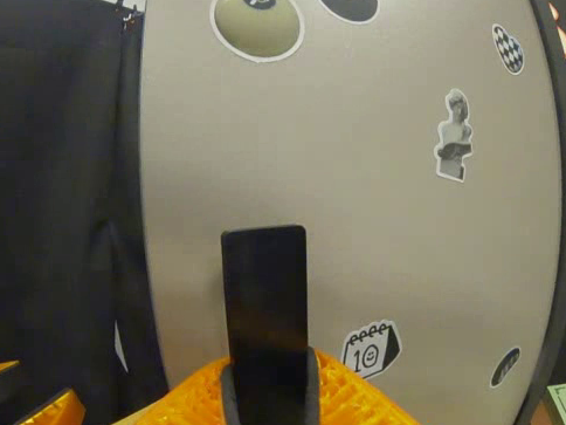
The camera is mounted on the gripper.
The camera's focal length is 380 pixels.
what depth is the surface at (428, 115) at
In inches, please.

7 in.

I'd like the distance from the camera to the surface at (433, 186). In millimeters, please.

195 mm.

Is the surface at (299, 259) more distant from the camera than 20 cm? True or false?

False.

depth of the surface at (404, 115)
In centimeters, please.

18 cm.

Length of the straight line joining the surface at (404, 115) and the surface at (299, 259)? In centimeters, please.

11 cm.

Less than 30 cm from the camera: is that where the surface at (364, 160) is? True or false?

True.

